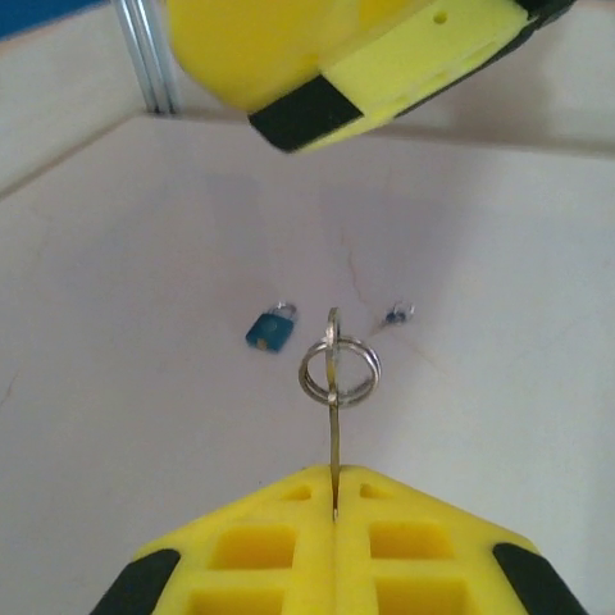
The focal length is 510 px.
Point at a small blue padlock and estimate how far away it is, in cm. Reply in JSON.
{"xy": [269, 333], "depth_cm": 33.5}
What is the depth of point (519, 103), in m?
0.56
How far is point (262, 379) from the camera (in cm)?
31.8
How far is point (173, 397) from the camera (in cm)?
31.2
